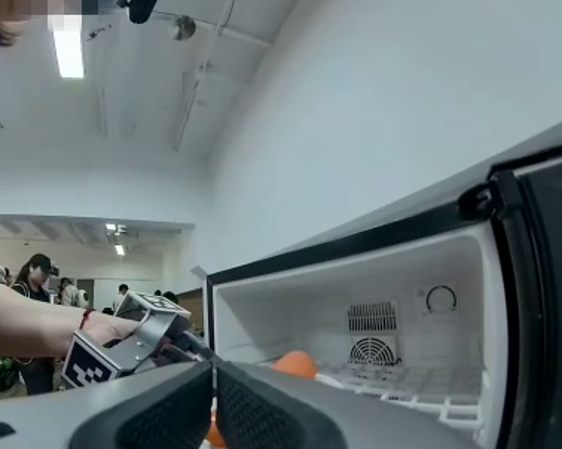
pixel (51,211) camera range: 1.60 m.
estimated 3D distance, pixel (280,211) to pixel (51,211): 2.40 m.
pixel (324,98) range from camera: 1.30 m.
point-to-point distance pixel (324,98)–pixel (324,422): 1.50 m.
